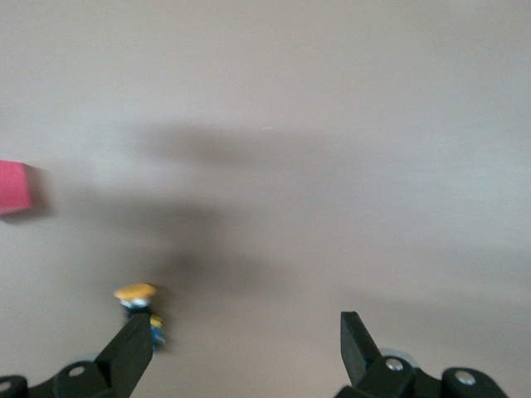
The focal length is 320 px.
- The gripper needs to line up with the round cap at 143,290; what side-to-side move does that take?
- 13.2 centimeters to the left to line up with the round cap at 143,290.
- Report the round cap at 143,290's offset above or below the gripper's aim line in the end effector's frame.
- The TCP, moving up or down in the end effector's frame to center on the round cap at 143,290, needs to go 6.9 centimeters down.
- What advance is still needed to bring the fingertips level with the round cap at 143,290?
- 20.3 centimeters forward.
